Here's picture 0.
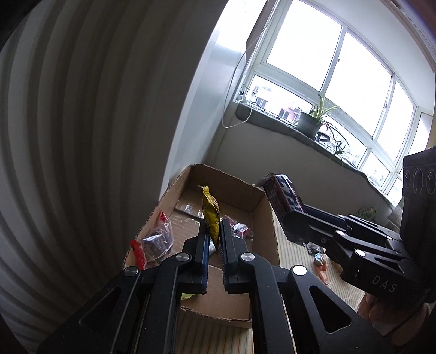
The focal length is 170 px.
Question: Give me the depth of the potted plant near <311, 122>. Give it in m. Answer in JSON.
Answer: {"result_m": 0.749}

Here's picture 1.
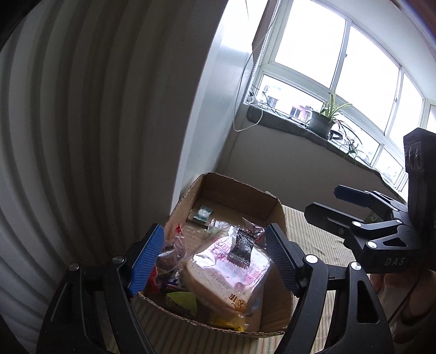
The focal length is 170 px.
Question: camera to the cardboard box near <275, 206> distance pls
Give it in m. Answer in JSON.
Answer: {"result_m": 0.320}

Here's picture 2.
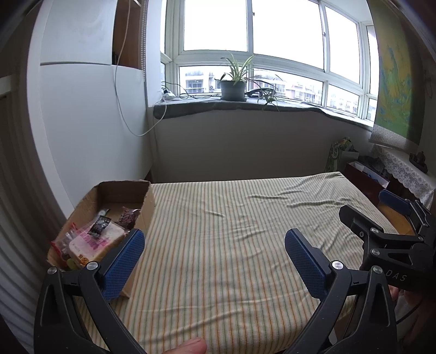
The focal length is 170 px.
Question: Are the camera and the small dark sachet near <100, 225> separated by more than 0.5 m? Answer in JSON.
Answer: {"result": false}

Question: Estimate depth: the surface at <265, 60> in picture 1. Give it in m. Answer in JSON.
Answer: {"result_m": 1.131}

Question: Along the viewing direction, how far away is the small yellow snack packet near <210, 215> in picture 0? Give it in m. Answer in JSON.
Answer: {"result_m": 0.110}

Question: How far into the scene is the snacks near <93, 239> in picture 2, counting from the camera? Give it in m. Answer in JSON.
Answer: {"result_m": 0.212}

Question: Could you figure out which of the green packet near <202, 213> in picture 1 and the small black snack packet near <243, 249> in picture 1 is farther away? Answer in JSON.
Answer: {"result": "green packet"}

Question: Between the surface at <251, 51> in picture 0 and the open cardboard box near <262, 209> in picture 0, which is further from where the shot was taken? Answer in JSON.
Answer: {"result": "surface at <251, 51> in picture 0"}

